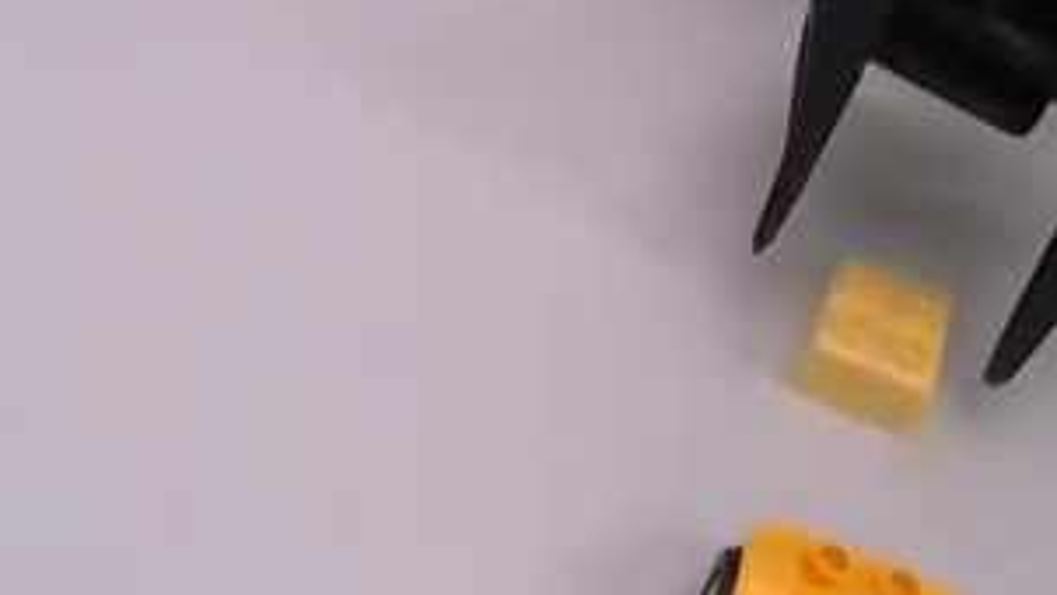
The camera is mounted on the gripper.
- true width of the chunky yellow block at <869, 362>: 3.1 centimetres
